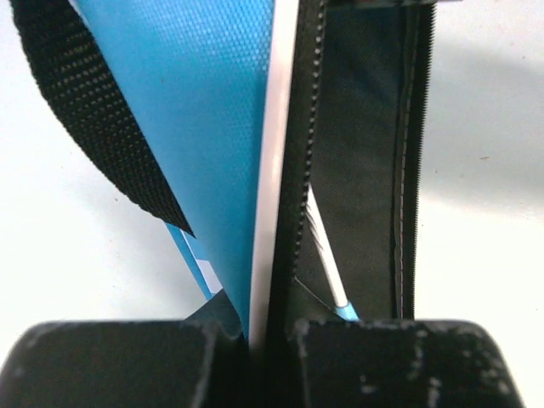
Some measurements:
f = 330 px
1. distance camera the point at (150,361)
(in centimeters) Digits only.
3.2
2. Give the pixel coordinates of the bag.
(205,127)
